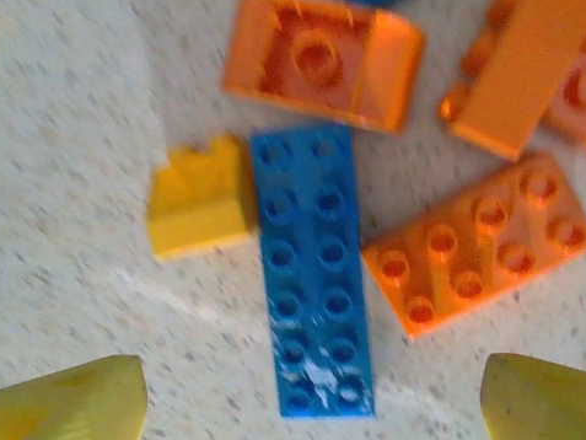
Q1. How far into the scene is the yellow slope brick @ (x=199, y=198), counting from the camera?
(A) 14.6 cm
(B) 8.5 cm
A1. A

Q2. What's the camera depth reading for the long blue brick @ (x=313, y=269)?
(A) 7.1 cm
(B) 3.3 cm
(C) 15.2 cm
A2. C

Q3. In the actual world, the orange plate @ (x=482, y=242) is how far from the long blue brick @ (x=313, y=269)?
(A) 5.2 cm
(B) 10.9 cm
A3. A

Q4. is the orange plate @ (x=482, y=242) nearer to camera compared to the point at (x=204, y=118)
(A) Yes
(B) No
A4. A

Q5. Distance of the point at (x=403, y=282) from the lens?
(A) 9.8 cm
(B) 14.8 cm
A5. B

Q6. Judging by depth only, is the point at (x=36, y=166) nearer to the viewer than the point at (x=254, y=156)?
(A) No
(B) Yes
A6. A

